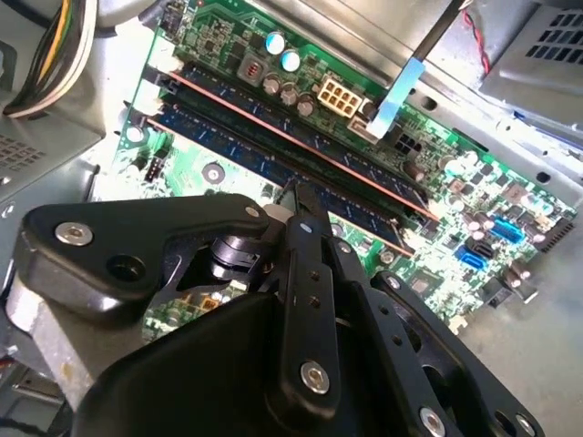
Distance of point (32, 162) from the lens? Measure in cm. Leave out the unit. 14.7
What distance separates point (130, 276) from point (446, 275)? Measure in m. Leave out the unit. 0.206
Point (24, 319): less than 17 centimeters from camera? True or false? True
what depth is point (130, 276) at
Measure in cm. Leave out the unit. 6.9
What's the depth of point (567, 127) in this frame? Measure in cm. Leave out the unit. 12.7
